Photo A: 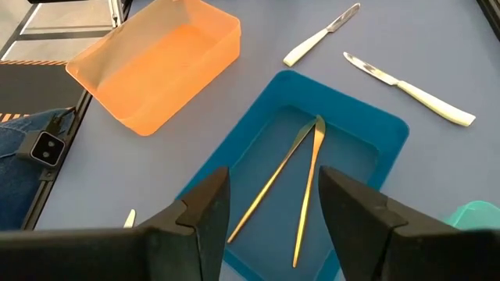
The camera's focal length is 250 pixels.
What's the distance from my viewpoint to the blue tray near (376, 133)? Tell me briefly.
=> Approximately 34.9 cm.
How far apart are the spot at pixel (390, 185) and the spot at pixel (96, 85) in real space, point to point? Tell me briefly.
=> About 52.2 cm apart.
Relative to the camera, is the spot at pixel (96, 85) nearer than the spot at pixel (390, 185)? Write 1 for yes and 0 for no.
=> 0
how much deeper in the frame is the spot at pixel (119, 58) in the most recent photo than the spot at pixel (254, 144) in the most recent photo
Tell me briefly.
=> 10.1 cm more distance.
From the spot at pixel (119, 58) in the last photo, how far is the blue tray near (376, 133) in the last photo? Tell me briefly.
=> Roughly 47.5 cm in a straight line.
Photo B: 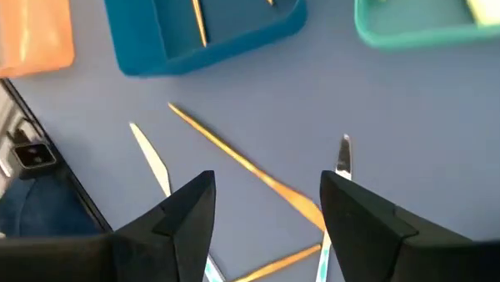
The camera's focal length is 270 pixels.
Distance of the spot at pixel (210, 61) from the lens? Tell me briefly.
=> That's 29.1 cm.
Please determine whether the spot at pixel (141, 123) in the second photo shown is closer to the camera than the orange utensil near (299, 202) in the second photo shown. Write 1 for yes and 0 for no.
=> 0
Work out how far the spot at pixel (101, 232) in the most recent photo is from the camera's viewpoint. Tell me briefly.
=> It's about 41.7 cm away.
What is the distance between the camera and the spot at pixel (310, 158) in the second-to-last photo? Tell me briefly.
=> It's 37.0 cm away.
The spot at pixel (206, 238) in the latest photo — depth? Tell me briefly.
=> Maybe 8.3 cm.
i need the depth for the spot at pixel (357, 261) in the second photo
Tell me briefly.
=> 8.2 cm from the camera.
